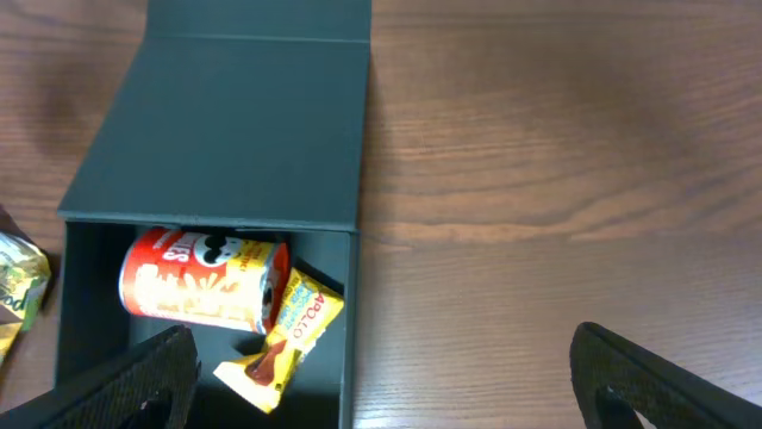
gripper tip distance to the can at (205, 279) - 208 millimetres
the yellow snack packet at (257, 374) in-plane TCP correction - Left: 95 millimetres / down: 169 millimetres
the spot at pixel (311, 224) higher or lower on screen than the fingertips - Higher
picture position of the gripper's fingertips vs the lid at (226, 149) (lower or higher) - Lower
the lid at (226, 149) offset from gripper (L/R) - Left: 112 millimetres
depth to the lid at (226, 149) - 284 millimetres
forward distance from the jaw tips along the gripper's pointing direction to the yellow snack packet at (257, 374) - 149 millimetres
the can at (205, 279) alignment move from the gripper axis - Left: 120 millimetres / down: 81 millimetres
